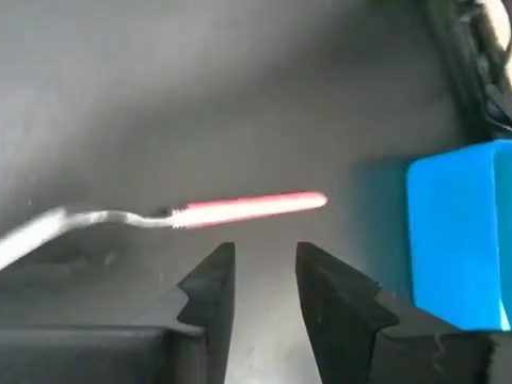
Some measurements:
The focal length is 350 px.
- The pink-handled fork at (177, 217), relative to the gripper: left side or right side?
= left
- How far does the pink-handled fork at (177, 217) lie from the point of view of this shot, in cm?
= 18.4
